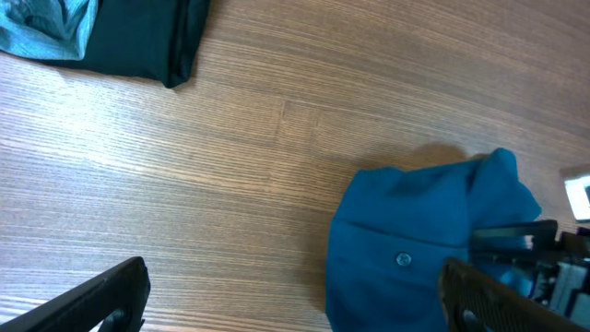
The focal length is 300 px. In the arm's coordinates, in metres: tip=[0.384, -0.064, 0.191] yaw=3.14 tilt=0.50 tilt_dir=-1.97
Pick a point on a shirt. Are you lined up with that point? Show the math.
Shirt: at (415, 249)
Going straight down, the gripper lands at: (250, 201)
Error right in the picture: about 0.146 m
Error up in the picture: about -0.040 m
Picture right, in the arm's axes = (cos(yaw), sin(yaw)) = (cos(3.14), sin(3.14)) = (-1.000, 0.002)
Picture up, in the arm's axes = (-sin(yaw), cos(yaw)) = (-0.002, -1.000)
Move = error right * picture right + error up * picture up = 0.146 * (-1.000, 0.002) + (-0.040) * (-0.002, -1.000) = (-0.146, 0.040) m
New position = tip + move = (0.384, -0.064) + (-0.146, 0.040) = (0.238, -0.024) m
Distance to move = sqrt((-0.146)^2 + 0.040^2) = 0.151 m
Lined up (within 0.02 m)? 0.151 >= 0.02, so no
